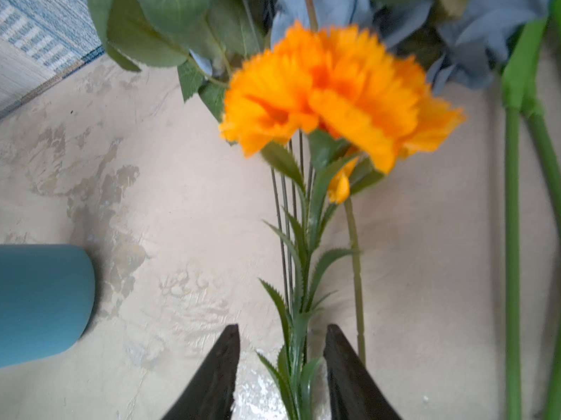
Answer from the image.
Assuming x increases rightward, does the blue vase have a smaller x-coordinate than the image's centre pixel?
yes

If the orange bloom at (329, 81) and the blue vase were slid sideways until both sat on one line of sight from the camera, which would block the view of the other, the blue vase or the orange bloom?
the orange bloom

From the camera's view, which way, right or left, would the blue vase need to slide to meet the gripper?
right

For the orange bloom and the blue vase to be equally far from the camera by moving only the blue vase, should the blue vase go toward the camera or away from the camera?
toward the camera

